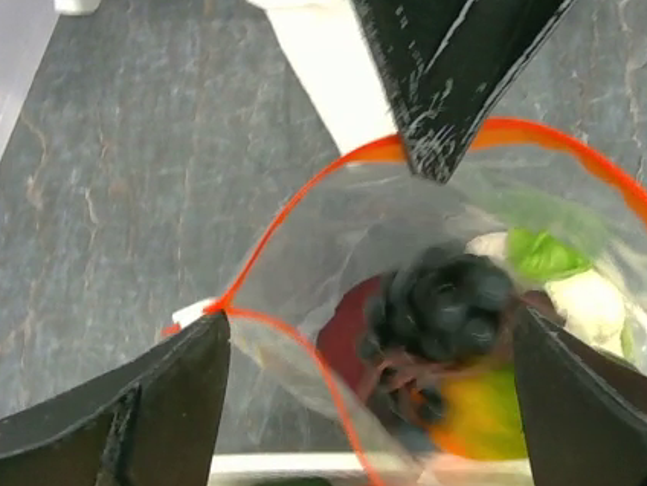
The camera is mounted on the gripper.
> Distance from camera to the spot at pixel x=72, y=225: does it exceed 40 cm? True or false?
True.
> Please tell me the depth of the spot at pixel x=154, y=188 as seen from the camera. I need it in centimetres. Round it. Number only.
54
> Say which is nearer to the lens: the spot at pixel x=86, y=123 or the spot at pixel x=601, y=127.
spot at pixel x=601, y=127
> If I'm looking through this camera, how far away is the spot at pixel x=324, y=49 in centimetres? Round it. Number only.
51
